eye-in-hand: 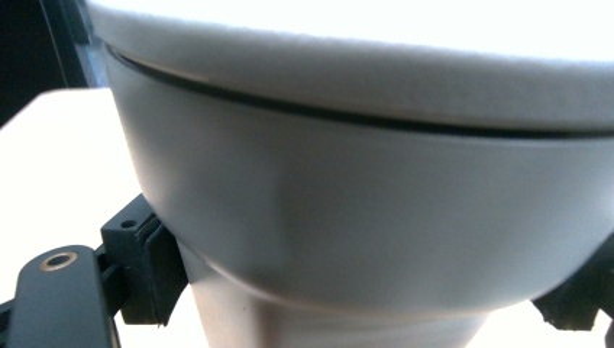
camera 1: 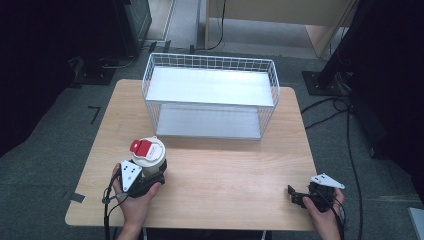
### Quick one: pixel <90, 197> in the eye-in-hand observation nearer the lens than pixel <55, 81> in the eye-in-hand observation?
Yes.

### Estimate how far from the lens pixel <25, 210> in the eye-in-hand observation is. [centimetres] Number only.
24.0

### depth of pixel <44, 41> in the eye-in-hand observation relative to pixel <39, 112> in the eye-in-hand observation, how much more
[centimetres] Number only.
64.3

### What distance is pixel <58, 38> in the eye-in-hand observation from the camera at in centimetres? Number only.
106.1

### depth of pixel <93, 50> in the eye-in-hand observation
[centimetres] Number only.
129.0

